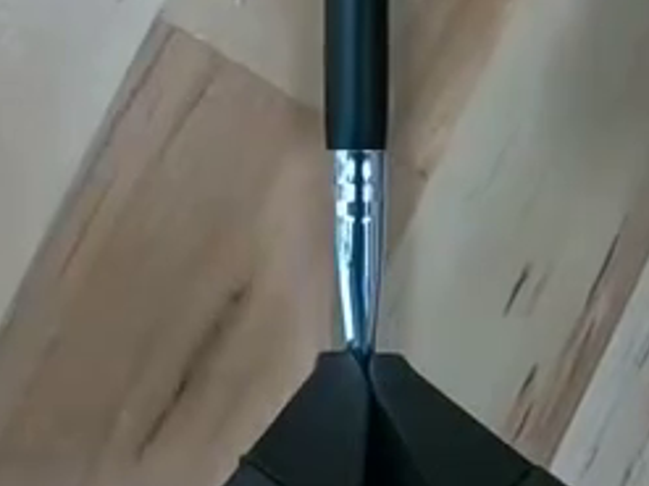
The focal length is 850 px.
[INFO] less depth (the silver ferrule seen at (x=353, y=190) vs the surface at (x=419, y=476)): surface at (x=419, y=476)
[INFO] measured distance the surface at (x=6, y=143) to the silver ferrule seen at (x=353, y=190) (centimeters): 4.2
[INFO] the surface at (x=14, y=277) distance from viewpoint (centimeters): 9.6
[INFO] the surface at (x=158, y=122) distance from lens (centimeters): 10.0
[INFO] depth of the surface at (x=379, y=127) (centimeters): 10.7
